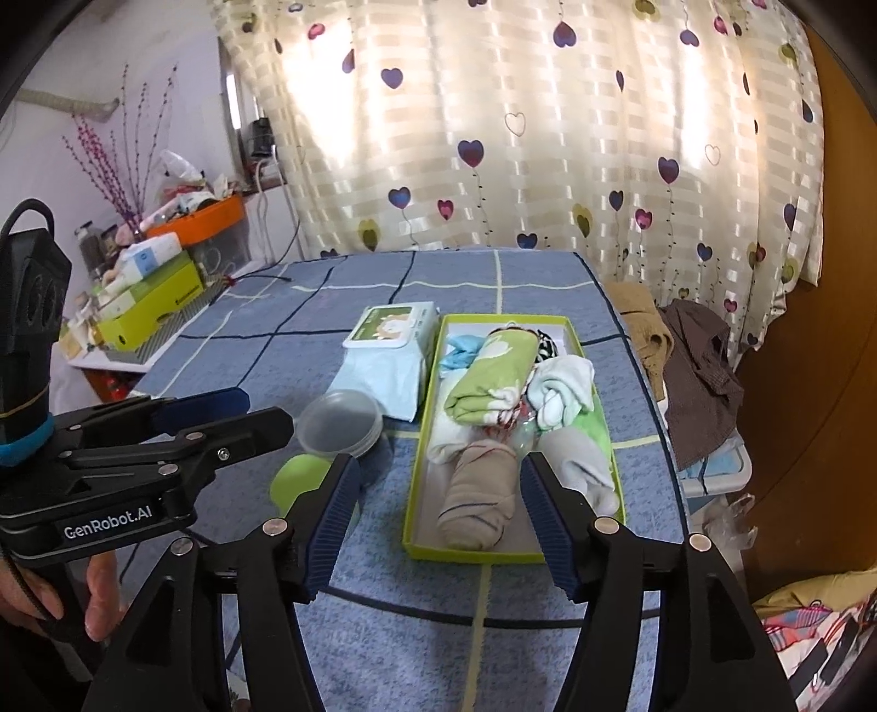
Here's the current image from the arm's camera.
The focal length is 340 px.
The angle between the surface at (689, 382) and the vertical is 69 degrees.
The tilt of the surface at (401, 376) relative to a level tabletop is 39 degrees.
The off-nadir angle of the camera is 52 degrees.
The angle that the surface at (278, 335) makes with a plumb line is 90 degrees.
